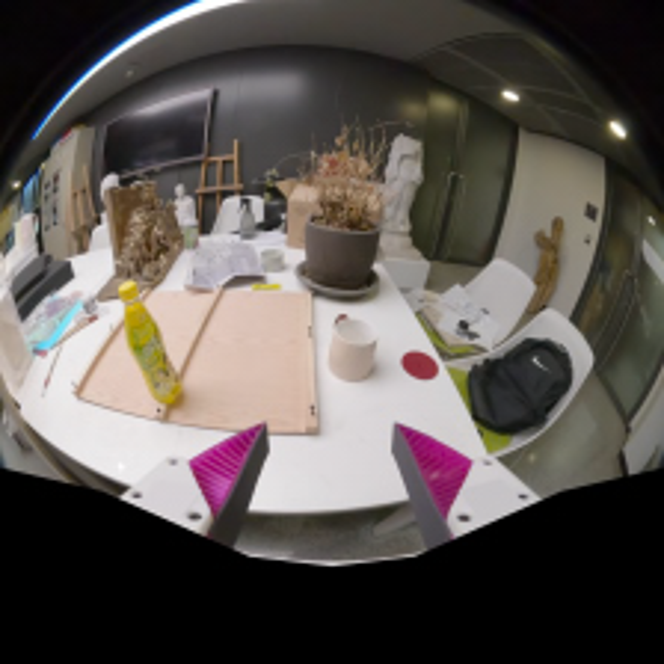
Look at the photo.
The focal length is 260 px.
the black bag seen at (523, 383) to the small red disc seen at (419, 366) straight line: 526 mm
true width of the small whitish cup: 84 mm
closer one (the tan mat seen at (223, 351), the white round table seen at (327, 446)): the white round table
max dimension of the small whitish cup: 127 mm
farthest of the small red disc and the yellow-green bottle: the small red disc
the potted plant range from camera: 702 mm
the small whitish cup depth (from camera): 466 mm
